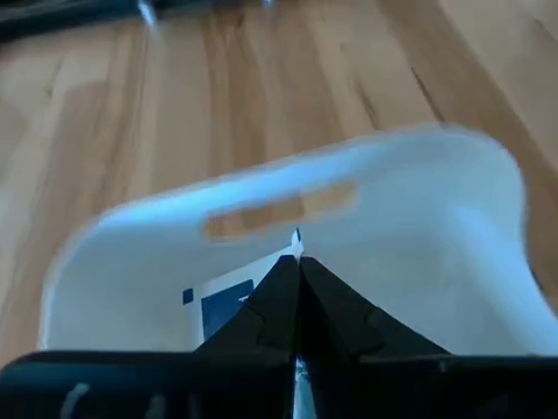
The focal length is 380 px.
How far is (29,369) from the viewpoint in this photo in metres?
0.03

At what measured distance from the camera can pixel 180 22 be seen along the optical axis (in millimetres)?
301

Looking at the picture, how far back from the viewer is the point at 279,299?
7.7 cm

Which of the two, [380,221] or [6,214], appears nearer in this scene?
[380,221]

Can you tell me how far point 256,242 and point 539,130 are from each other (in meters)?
0.16

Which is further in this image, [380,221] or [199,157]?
[199,157]

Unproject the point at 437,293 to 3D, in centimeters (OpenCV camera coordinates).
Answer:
(6.7, 3.6, 16.0)

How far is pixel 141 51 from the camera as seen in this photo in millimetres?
287

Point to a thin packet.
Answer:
(265, 267)

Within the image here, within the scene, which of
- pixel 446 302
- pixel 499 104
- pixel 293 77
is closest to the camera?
pixel 446 302

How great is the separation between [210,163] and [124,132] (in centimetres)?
6.9

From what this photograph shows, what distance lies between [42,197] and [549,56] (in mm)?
313

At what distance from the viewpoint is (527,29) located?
0.799 feet

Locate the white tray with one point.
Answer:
(452, 187)

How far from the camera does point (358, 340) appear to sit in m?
0.06

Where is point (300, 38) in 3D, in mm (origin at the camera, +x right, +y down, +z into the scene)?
(15, -121, 269)

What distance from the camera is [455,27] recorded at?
254 millimetres

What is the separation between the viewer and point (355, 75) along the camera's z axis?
0.24m

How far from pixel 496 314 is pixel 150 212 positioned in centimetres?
13.4
